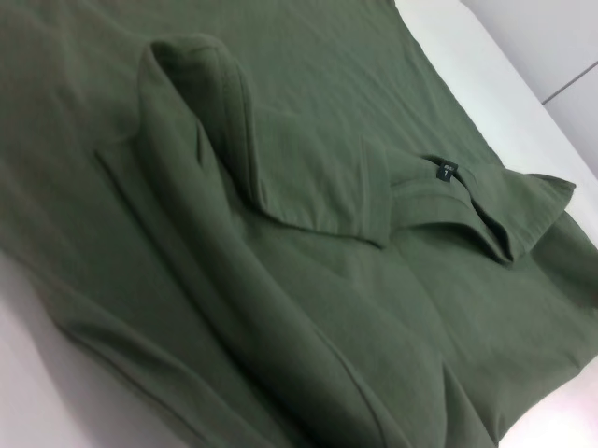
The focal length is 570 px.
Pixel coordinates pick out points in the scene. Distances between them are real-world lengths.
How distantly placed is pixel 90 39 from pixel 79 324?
146 millimetres

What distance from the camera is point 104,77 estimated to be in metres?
0.272

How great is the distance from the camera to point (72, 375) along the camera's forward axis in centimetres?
21.0

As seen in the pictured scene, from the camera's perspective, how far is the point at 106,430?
20.7 cm

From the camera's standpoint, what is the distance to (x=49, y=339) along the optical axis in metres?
0.212

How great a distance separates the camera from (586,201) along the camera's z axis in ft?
2.363

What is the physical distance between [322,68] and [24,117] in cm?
25.5

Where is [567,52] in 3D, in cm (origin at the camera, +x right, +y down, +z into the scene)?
(42.3, -27.1, 88.5)

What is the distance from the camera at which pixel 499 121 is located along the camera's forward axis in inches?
26.37

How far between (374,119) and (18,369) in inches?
12.68

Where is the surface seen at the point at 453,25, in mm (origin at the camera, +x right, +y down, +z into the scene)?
(220, -277, 785)

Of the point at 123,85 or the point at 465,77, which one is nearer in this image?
the point at 123,85

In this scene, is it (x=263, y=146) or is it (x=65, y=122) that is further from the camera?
(x=263, y=146)

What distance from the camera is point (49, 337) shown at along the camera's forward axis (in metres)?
0.213

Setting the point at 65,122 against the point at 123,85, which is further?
the point at 123,85

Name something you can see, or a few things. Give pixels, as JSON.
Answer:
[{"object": "small black neck tag", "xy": [445, 170]}]

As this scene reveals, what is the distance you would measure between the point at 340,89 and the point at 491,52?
1.657ft

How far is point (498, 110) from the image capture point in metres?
0.693
